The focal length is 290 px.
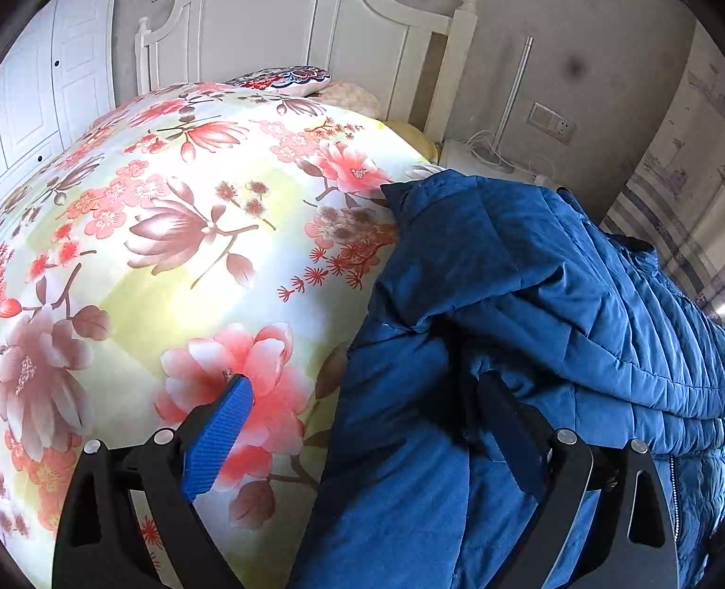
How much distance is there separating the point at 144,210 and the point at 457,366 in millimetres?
197

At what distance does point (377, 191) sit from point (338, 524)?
0.814 feet

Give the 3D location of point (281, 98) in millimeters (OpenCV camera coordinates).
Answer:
(-93, -225, 270)

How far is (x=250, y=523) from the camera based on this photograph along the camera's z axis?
0.281 ft

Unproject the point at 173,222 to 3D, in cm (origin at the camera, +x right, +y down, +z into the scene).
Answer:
(-11.3, -4.3, 14.3)

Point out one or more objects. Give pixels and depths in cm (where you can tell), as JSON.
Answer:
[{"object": "white headboard", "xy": [288, 31]}, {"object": "large blue quilted jacket", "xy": [527, 327], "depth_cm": 11.4}, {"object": "floral bedspread", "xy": [175, 233], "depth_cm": 14.2}]

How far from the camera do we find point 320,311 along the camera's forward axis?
0.522 feet

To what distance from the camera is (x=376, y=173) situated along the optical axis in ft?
0.891

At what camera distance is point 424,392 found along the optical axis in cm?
12.3

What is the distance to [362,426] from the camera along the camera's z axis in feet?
0.383

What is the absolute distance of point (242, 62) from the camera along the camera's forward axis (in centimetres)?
79.0

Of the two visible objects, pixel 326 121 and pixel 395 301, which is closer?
pixel 395 301

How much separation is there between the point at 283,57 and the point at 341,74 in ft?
0.784

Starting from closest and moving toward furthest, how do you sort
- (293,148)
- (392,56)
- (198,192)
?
(198,192), (293,148), (392,56)

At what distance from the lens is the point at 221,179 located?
0.581 feet

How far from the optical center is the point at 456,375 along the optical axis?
0.127m

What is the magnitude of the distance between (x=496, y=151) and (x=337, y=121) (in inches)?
32.74

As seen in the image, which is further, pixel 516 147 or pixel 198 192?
pixel 516 147
